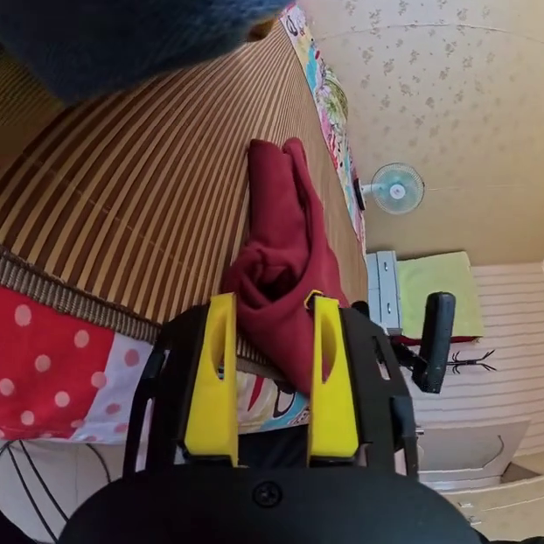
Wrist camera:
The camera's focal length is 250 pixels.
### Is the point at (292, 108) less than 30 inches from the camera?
Yes

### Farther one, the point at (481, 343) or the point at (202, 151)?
The point at (481, 343)

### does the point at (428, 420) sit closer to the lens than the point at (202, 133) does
No

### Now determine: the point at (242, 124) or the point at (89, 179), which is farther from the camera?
The point at (242, 124)

